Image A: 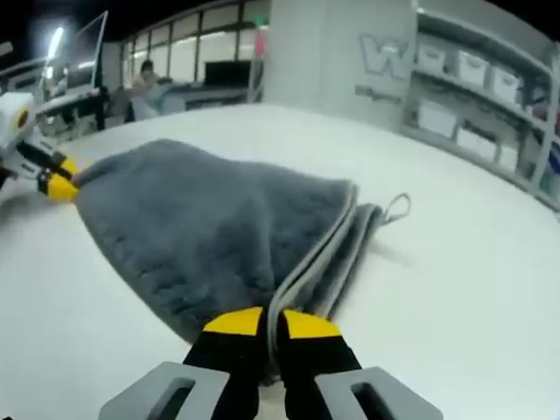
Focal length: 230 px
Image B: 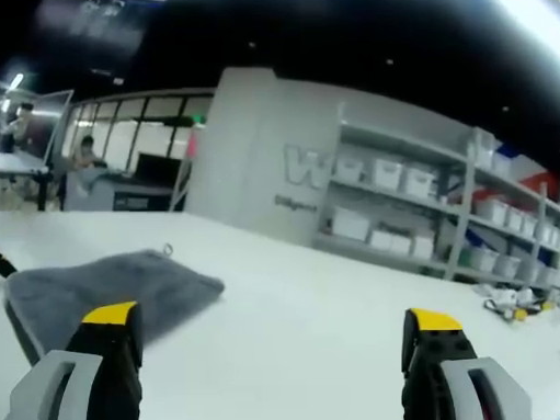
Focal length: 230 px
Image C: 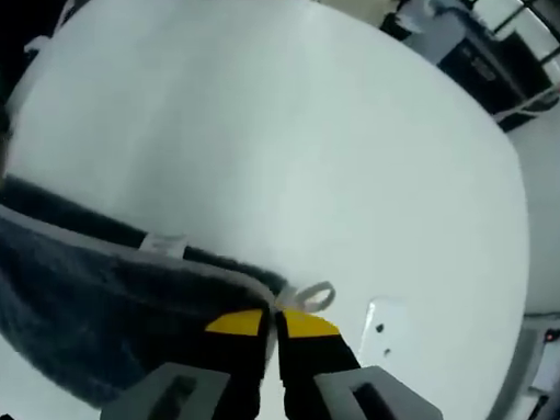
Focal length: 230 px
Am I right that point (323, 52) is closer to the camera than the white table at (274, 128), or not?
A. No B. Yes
A. No
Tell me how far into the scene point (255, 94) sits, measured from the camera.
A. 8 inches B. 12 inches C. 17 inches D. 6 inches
A. 8 inches
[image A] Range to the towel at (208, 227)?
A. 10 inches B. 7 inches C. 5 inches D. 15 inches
B. 7 inches
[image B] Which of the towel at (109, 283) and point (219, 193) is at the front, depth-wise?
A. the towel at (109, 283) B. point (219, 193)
A. the towel at (109, 283)
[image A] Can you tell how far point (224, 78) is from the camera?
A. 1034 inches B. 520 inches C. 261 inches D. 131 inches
D. 131 inches
